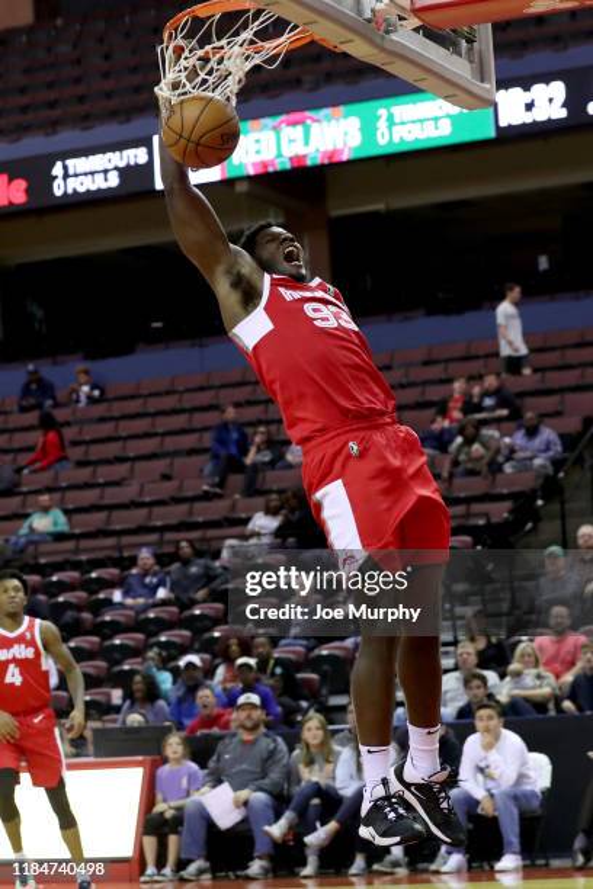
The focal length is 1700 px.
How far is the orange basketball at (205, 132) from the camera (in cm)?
576.6
